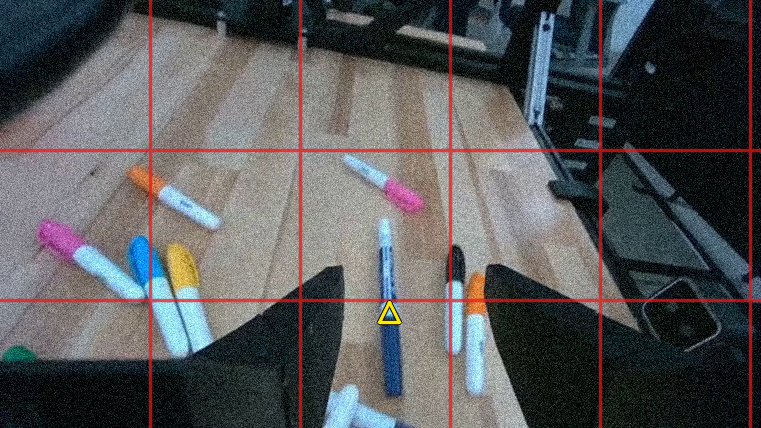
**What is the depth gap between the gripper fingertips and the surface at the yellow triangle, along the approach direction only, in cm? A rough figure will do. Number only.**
11

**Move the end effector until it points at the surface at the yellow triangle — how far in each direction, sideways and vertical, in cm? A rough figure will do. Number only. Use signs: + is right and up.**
-1, -8

